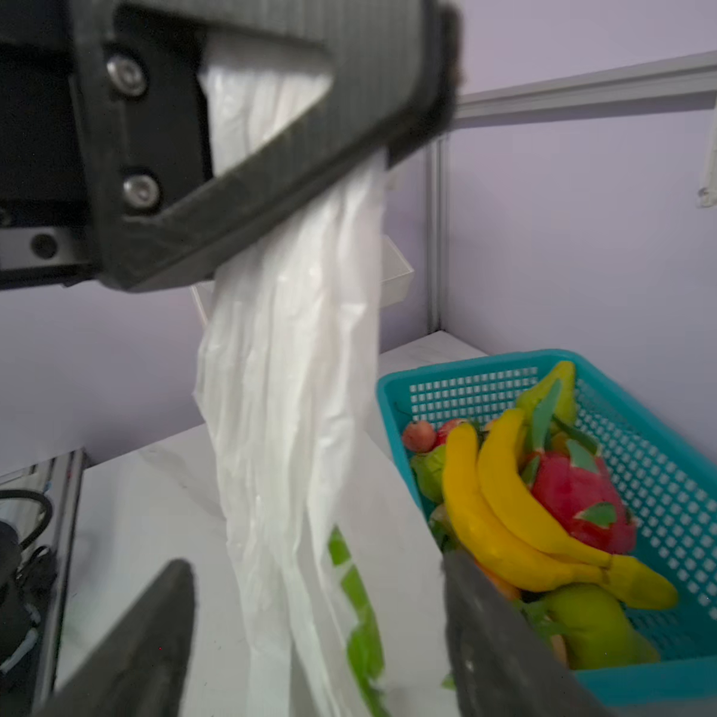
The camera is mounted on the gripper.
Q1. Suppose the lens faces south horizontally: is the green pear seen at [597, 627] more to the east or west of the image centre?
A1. west

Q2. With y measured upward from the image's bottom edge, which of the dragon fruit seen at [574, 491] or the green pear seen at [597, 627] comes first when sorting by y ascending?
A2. the green pear

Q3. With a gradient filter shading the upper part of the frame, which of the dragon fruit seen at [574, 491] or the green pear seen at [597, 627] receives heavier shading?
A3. the dragon fruit

